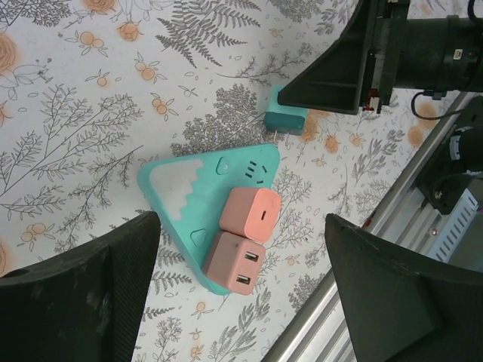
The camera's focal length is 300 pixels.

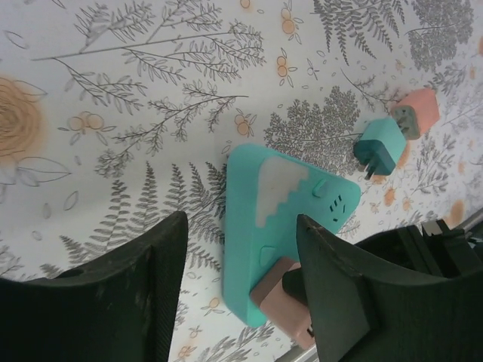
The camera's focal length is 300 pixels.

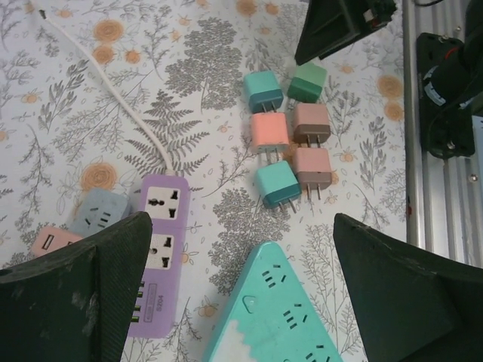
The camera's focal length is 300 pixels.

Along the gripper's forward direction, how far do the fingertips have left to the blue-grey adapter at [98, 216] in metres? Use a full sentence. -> The blue-grey adapter at [98, 216] lies ahead of the gripper tips, along the gripper axis, by 0.083 m.
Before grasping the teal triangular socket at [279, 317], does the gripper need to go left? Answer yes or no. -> No.
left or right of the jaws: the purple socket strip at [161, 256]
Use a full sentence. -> To bring the tool in line with the purple socket strip at [161, 256], nudge it left.
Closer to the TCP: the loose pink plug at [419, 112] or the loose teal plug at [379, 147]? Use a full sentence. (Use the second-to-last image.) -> The fingertips lie closer to one of the loose pink plug at [419, 112] and the loose teal plug at [379, 147]: the loose teal plug.
